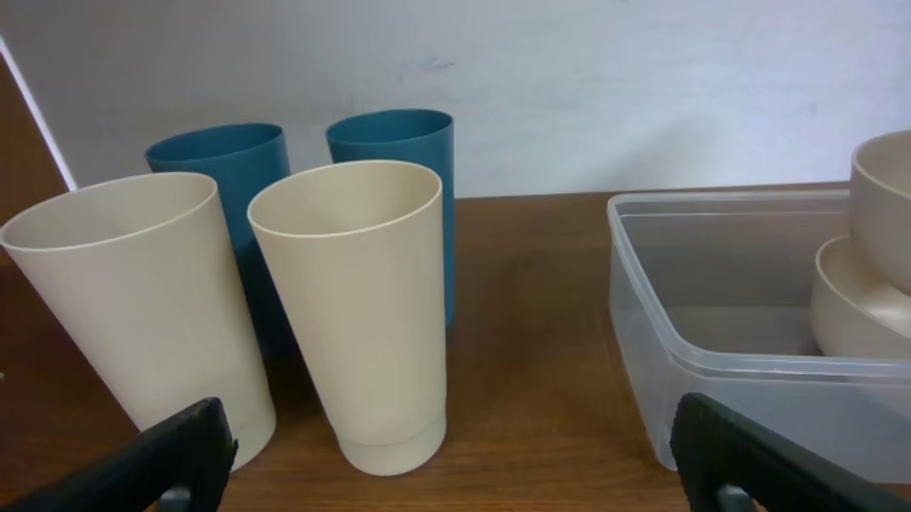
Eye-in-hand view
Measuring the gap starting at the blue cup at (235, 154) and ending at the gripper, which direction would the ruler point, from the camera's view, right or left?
Right.
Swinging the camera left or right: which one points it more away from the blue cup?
Right.
